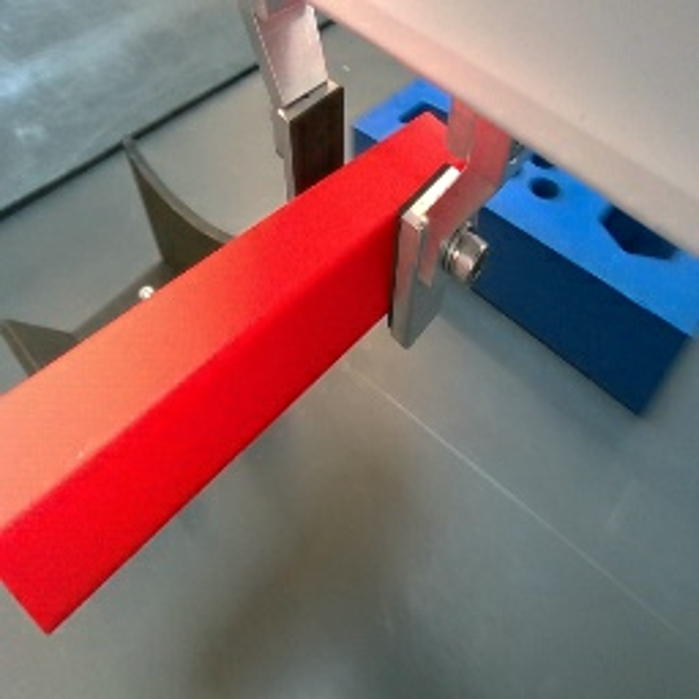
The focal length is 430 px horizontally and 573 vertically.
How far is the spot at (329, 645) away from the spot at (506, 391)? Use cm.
approximately 14.2 cm
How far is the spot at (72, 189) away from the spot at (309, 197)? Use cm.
approximately 34.5 cm
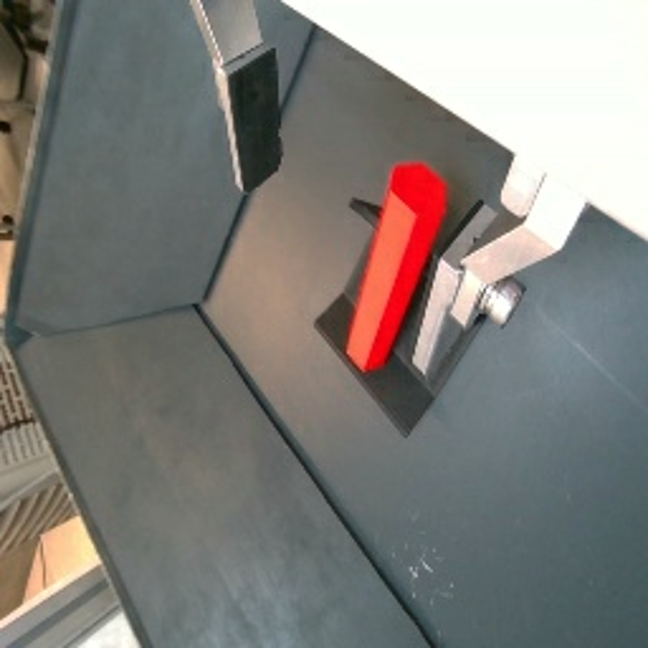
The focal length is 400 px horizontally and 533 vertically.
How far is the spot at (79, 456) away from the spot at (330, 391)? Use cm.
approximately 29.6 cm
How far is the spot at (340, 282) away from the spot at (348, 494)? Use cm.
approximately 17.3 cm
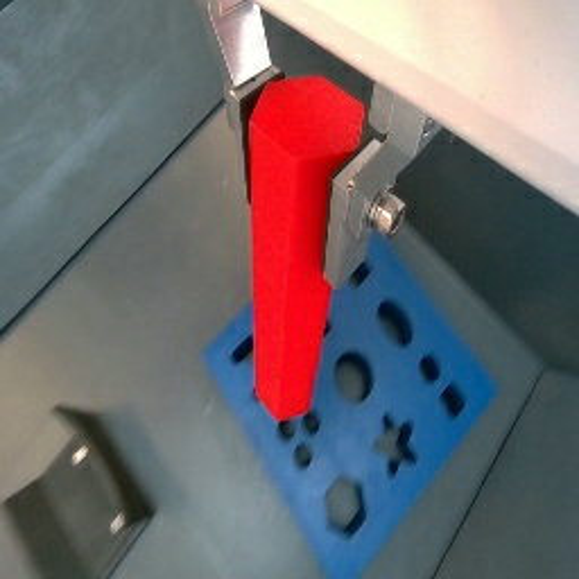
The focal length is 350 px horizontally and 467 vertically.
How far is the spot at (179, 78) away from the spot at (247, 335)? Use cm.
approximately 30.7 cm
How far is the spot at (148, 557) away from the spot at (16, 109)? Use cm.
approximately 42.4 cm
